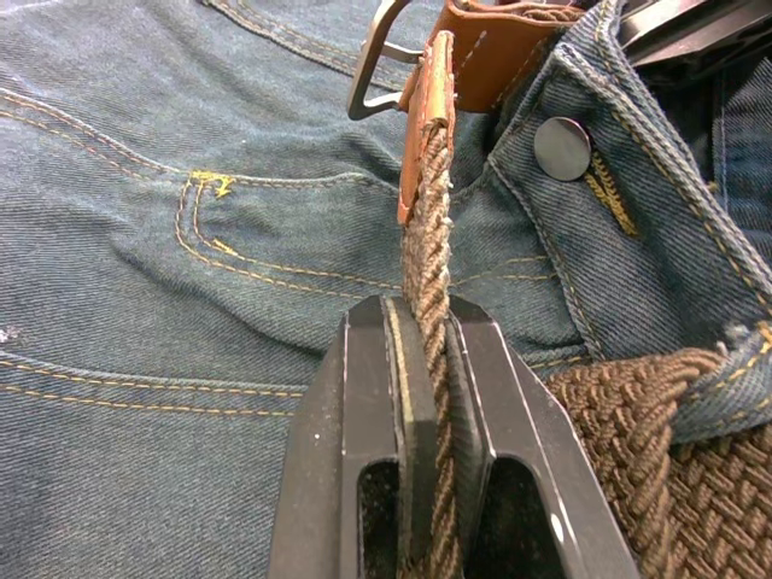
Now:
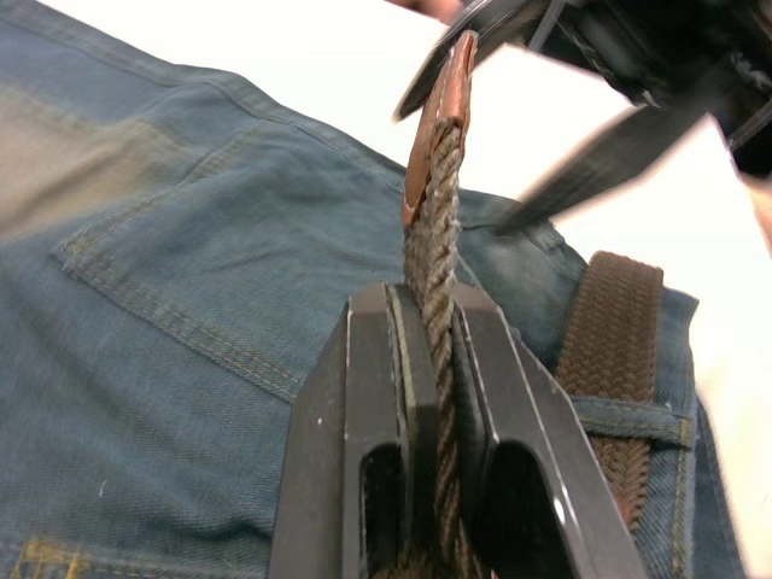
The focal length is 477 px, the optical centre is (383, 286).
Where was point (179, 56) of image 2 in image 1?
out of view
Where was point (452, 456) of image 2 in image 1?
on the gripper
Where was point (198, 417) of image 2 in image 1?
[317, 97]
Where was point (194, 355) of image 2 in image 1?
[311, 59]
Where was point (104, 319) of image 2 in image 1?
[233, 34]
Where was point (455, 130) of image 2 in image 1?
moved
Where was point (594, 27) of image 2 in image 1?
out of view
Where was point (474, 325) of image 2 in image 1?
on the gripper
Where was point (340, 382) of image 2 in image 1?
on the gripper
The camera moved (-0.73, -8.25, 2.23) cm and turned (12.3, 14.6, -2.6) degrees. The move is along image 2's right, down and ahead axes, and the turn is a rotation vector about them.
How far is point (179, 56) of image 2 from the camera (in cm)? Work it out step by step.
In image 1: out of view, so can't triangulate
Depth ≈ 33.8 cm
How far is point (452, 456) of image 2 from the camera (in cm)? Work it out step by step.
In image 1: it moves with the camera, so can't triangulate
Depth ≈ 6.4 cm
